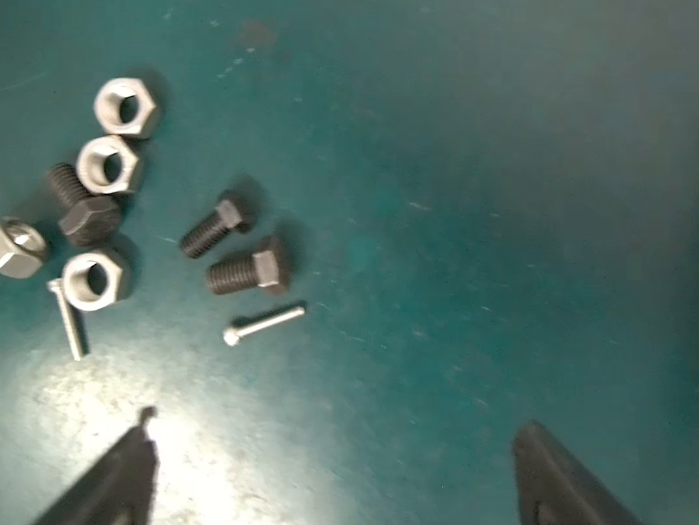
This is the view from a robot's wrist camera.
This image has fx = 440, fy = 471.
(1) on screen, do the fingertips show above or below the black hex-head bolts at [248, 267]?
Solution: below
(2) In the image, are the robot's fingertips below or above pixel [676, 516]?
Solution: above
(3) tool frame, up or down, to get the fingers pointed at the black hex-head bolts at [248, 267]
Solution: down
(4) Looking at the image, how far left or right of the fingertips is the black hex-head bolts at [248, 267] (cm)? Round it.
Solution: 3 centimetres to the left
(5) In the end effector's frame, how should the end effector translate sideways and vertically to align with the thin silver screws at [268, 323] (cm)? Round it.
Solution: 3 centimetres to the left, 5 centimetres down
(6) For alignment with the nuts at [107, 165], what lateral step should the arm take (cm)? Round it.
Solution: 10 centimetres to the left
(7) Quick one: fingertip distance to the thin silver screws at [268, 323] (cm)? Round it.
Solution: 11 centimetres
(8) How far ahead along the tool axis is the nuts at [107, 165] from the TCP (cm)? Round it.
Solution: 13 centimetres
